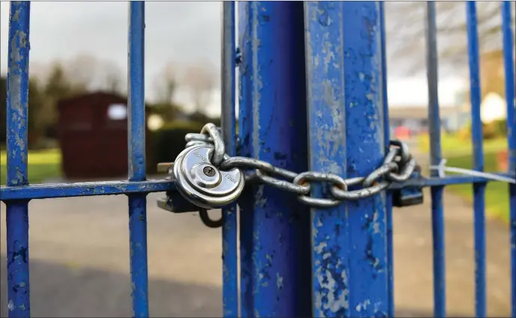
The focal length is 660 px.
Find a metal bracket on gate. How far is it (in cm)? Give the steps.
Position in the image: (409, 191)
Edges: (398, 206), (420, 167)
Size in the image = sqrt((420 - 398)^2 + (206 - 167)^2) = 45 px
True size: about 5.0 cm
Depth = focal length * true size / size in the image = 660 * 5.0 / 45 = 73.3 cm
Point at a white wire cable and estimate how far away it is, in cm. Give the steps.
Position in the image: (469, 173)
Edges: (430, 166), (515, 180)
Size in the image = sqrt((515 - 430)^2 + (180 - 166)^2) = 86 px
True size: about 10.3 cm
Depth = focal length * true size / size in the image = 660 * 10.3 / 86 = 79.0 cm
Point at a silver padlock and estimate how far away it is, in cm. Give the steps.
Position in the image: (205, 178)
Edges: (176, 159), (237, 198)
Size in the image = sqrt((237 - 176)^2 + (198 - 159)^2) = 72 px
True size: about 6.7 cm
Depth = focal length * true size / size in the image = 660 * 6.7 / 72 = 61.4 cm
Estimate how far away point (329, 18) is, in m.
0.67
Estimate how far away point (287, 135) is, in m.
0.68
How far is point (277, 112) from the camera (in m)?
0.68
